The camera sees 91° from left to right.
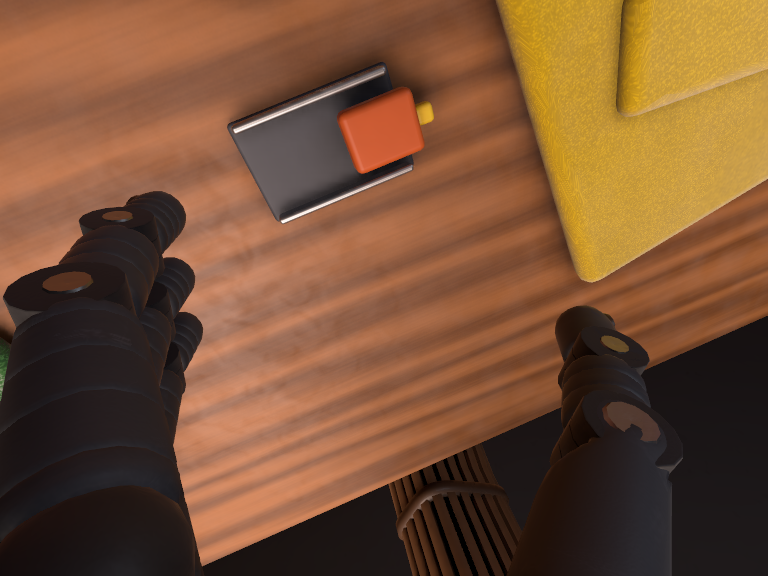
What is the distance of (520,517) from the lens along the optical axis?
1514 mm

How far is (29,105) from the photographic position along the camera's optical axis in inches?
10.63

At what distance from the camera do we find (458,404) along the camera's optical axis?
0.543 metres

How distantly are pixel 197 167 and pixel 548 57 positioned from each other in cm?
30.4

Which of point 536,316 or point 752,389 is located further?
point 752,389

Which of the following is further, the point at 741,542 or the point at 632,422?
the point at 741,542

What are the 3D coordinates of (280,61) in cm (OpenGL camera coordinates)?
(-8.1, 17.7, -29.3)

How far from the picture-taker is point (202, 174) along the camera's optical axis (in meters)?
0.318

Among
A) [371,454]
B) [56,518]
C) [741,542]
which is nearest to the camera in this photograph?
[56,518]

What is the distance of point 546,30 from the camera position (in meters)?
0.294

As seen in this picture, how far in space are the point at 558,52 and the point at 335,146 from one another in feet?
0.648

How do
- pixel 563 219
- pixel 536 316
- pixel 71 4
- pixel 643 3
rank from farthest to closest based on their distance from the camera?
1. pixel 536 316
2. pixel 563 219
3. pixel 643 3
4. pixel 71 4

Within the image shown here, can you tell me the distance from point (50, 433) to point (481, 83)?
1.236 ft

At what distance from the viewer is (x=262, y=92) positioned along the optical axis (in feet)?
0.984

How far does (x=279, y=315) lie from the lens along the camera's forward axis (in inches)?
15.83

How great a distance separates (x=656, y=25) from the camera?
0.958ft

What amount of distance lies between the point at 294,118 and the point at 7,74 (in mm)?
194

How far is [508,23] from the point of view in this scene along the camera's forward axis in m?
0.298

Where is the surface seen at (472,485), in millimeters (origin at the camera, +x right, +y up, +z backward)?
(208, -464, -878)

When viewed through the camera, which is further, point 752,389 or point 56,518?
point 752,389

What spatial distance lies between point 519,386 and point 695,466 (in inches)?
57.84

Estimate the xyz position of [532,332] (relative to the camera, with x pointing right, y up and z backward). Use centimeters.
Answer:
(20.1, -6.0, -50.7)

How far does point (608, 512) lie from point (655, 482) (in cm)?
1.6
